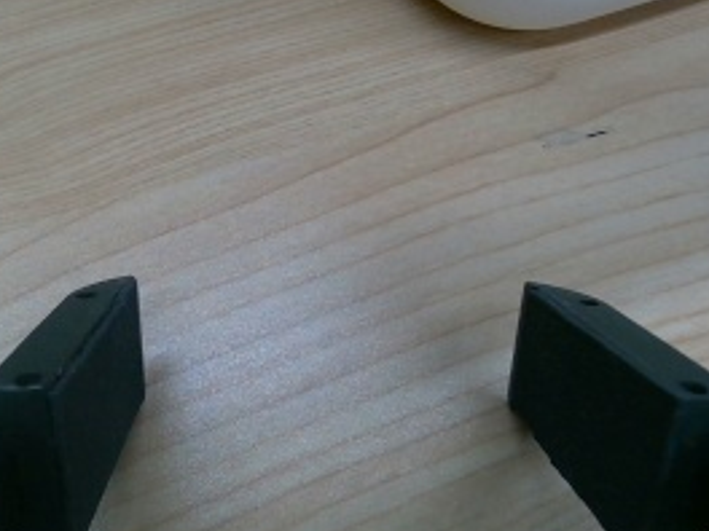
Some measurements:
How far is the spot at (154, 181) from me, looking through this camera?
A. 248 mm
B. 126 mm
B. 126 mm
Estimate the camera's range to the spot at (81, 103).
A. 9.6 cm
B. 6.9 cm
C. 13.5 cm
C. 13.5 cm
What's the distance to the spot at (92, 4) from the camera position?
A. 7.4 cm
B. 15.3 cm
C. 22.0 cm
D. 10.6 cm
B. 15.3 cm
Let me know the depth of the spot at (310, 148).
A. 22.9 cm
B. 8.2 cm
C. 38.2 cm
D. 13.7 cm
D. 13.7 cm
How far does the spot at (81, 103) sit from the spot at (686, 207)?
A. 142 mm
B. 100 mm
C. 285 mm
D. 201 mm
A. 142 mm
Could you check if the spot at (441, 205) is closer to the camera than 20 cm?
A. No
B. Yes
B. Yes
